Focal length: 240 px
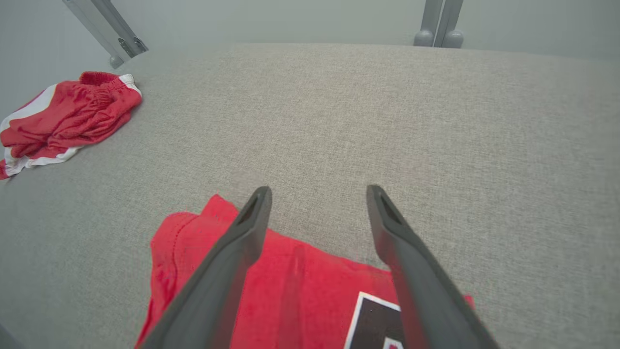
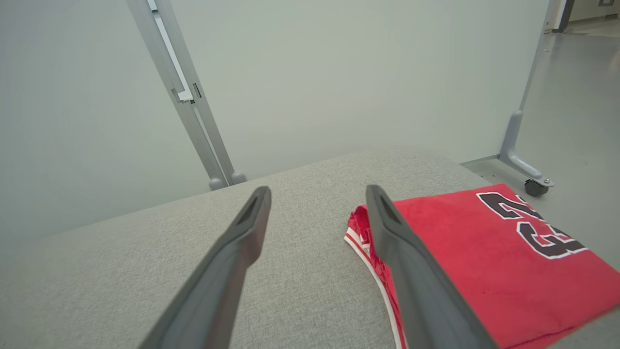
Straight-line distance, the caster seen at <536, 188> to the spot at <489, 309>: 776 mm.
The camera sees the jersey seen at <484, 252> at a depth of 218 mm.
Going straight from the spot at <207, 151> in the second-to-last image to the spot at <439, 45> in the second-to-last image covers 587 mm.
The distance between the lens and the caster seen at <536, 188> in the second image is 718 mm.
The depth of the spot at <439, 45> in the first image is 563 mm.
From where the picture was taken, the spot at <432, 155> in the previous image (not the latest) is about 217 mm away.
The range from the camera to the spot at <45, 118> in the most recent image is 533 mm.
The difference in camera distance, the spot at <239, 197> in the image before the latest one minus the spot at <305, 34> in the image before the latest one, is -419 mm.
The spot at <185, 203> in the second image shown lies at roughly 412 mm from the camera.
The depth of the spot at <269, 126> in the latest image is 675 mm.
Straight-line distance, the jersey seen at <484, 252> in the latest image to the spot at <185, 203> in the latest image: 424 mm.
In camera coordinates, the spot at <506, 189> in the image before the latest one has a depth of 190 mm.
